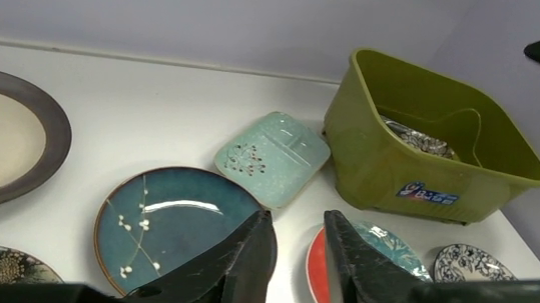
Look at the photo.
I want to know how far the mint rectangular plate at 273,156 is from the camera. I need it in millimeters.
It's 644 mm away.
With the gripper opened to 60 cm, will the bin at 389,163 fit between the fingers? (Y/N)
Y
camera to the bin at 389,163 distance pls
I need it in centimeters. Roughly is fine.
Somewhere near 57 cm.
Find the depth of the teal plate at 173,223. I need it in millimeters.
Depth: 490 mm.
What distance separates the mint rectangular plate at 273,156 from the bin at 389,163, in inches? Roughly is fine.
About 8 in, straight-line.
